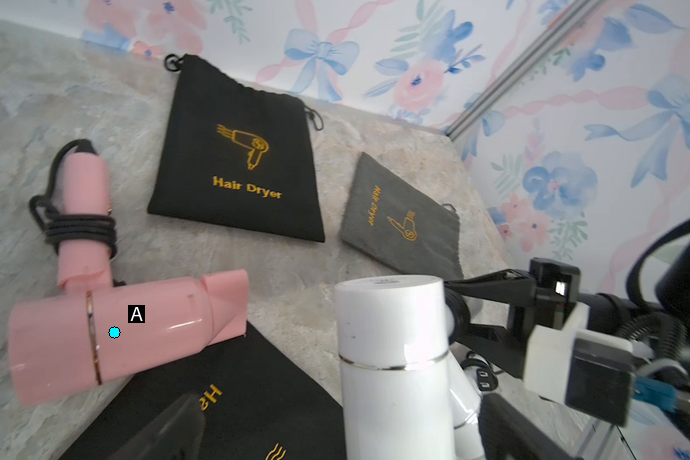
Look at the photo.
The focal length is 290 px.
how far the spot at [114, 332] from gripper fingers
~19.5 centimetres

